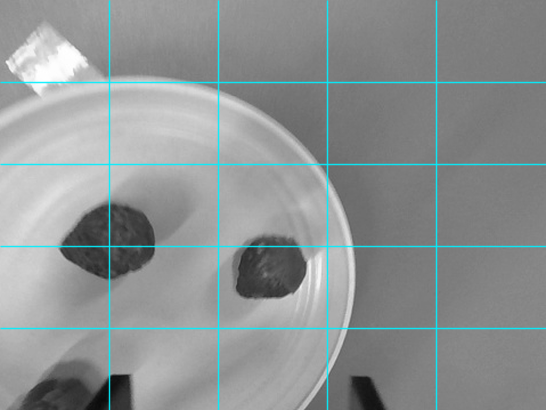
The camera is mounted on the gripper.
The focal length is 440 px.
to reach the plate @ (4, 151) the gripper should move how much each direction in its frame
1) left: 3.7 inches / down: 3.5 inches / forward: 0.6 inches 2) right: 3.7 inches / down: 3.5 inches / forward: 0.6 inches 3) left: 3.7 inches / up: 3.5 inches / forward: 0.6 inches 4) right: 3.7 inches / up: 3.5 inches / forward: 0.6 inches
3
